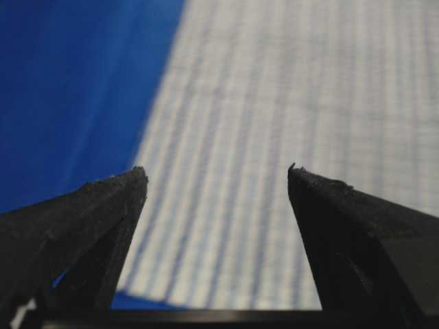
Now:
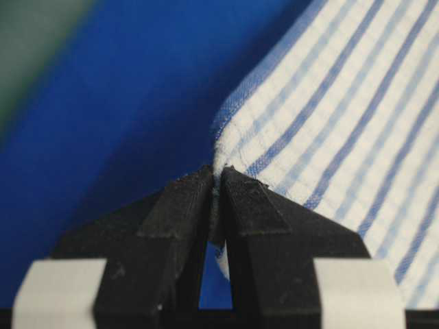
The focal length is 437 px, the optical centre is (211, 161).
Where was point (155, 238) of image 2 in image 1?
on the gripper
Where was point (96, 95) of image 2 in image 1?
out of view
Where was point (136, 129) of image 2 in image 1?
out of view
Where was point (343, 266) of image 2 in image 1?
moved
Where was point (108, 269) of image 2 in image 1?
on the gripper
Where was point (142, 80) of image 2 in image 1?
out of view
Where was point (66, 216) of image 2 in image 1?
out of view
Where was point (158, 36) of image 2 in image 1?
out of view
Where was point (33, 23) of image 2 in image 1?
out of view
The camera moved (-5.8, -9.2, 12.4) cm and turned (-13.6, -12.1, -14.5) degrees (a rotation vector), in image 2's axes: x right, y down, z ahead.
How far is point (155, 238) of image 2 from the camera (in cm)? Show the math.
Same point in image 1: it moves with the camera, so can't triangulate
Depth by eye ≈ 9.3 cm
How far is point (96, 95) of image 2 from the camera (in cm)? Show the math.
Same point in image 1: out of view, so can't triangulate
Depth by eye ≈ 23.0 cm
